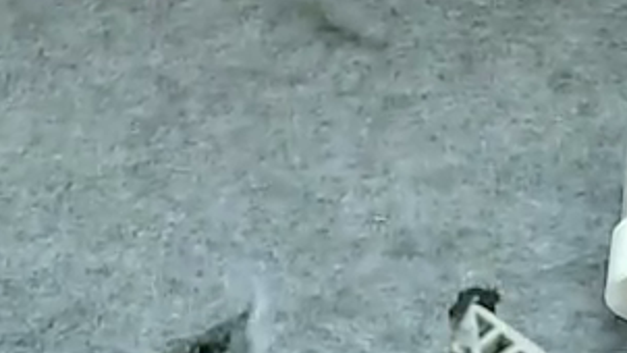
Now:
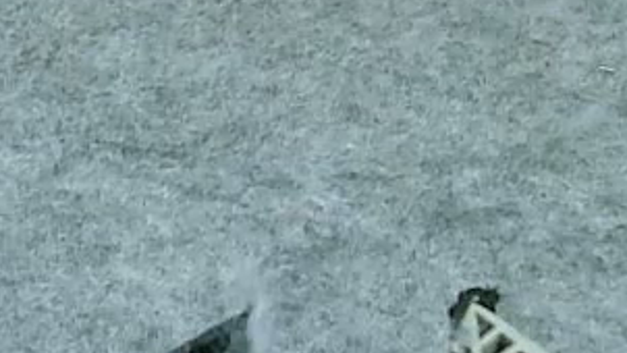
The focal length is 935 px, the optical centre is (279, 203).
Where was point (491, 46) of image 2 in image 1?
[284, 208]
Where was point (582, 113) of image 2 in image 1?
[362, 261]
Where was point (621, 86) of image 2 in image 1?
[392, 232]
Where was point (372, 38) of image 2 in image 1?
[185, 211]
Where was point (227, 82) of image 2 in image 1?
[64, 268]
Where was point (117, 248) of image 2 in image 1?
out of view
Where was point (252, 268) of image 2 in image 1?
out of view
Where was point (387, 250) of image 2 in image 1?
out of view
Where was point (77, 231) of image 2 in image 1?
out of view
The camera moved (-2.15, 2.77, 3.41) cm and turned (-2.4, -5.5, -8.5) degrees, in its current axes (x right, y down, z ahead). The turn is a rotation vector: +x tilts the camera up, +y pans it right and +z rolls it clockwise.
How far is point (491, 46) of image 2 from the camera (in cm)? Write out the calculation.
Match in image 1: (284, 208)
Lens distortion: small
With the camera's turn undone = (284, 208) rotated by (2.4, 5.5, 8.5) degrees = (376, 176)
Shift in y = 176 - 46 = 130 px
Pixels from centre = 176 - 203 = -27 px
Depth = (focal length × move down - pixels from centre × move ahead) / shift = (935 × 2.77 - (-27) × 3.41) / 130 = (2589.95 - (-92.07)) / 130 = 2682.02 / 130 = 20.6 cm
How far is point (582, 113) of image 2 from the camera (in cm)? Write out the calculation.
Match in image 1: (362, 261)
Lens distortion: small
With the camera's turn undone = (362, 261) rotated by (2.4, 5.5, 8.5) degrees = (446, 241)
Shift in x = 446 - 582 = -136 px
Pixels from centre = 446 - 279 = 167 px
Depth = (focal length × move right - pixels from centre × move ahead) / shift = (935 × (-2.15) - 167 × 3.41) / (-136) = (-2010.25 - 569.47) / (-136) = -2579.72 / (-136) = 19.0 cm
